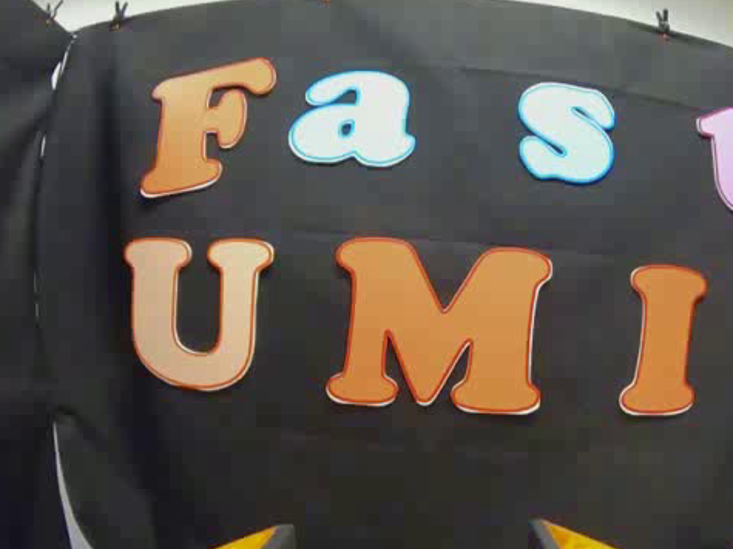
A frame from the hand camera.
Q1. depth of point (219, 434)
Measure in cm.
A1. Roughly 81.4 centimetres from the viewpoint.

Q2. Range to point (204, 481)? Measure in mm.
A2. Estimated at 813 millimetres.

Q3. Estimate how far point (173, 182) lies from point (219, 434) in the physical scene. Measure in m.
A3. Roughly 0.540 metres.

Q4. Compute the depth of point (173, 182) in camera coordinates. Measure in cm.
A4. 89.1 centimetres or so.

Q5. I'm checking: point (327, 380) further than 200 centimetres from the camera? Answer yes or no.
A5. no

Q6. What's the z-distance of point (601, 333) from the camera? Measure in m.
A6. Estimated at 0.778 metres.

